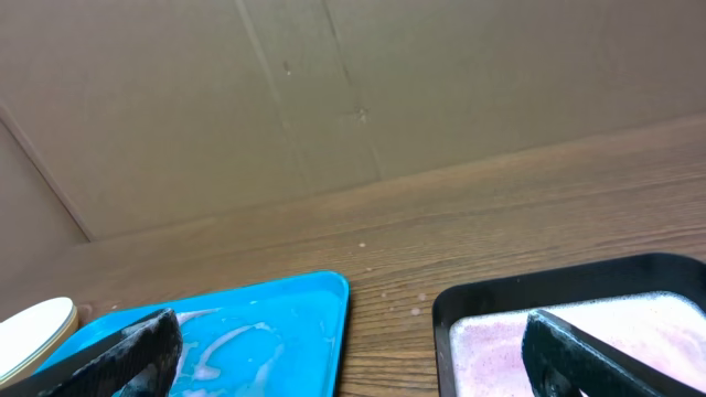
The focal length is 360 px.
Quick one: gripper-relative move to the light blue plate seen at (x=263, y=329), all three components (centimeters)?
left by 9.7 / down by 22.5 / forward by 22.5
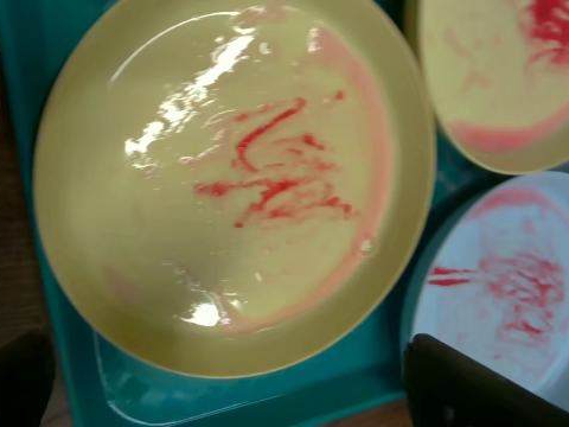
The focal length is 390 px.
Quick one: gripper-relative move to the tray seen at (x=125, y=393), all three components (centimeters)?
left by 5.3 / down by 9.4 / forward by 6.3
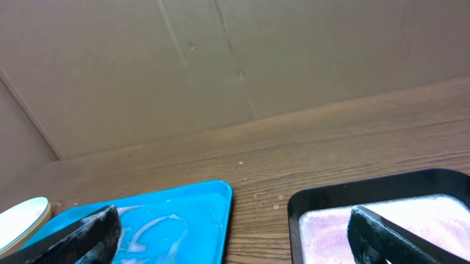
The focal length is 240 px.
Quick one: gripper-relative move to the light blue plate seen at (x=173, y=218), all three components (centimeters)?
left by 10.0 / down by 22.5 / forward by 22.5
